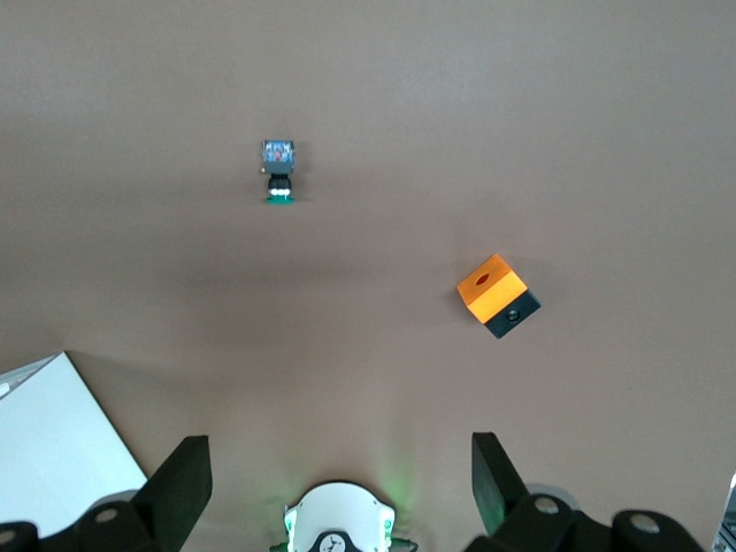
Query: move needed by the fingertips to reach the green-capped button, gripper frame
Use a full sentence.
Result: Getting the fingertips onto the green-capped button requires moving 10.3 centimeters to the left, 14.3 centimeters up and 41.2 centimeters forward.
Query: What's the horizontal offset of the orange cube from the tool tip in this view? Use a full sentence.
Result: The horizontal offset in the image from the tool tip to the orange cube is 17.3 centimeters to the right.
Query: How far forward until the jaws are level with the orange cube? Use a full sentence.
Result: Counting only the direction the gripper points, the orange cube is ahead of the jaw tips by 38.9 centimeters.
